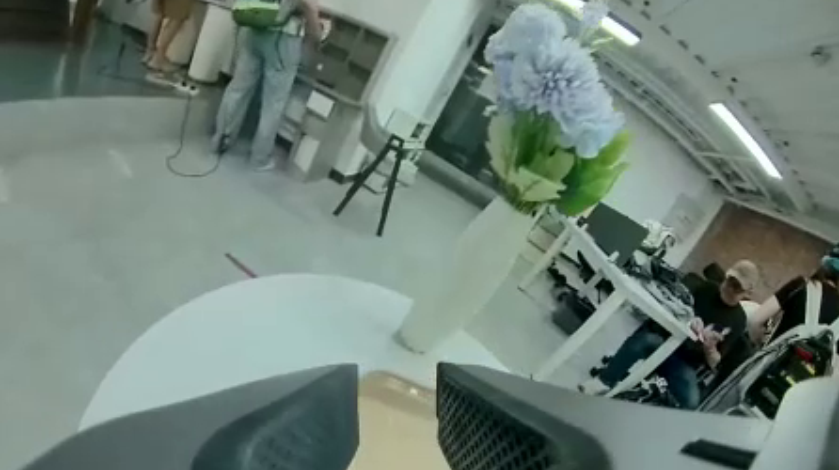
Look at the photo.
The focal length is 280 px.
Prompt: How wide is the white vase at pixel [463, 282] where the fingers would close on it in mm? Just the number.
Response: 65

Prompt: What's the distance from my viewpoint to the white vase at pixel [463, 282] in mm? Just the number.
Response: 300

